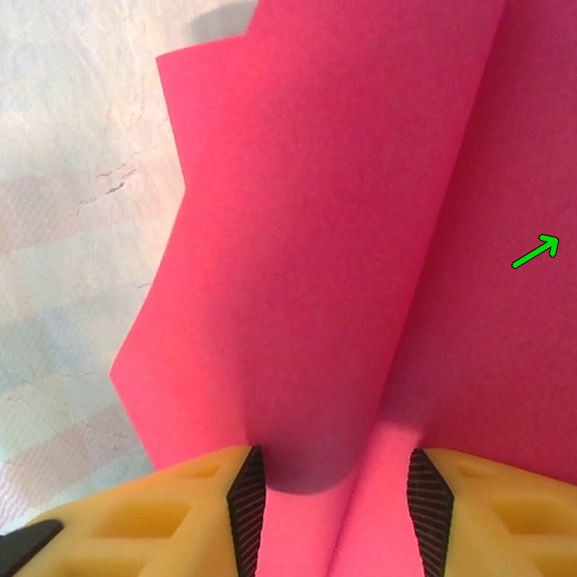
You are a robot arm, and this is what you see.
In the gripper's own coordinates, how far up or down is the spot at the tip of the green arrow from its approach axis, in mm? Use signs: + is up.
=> +50
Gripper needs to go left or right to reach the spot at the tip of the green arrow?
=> right
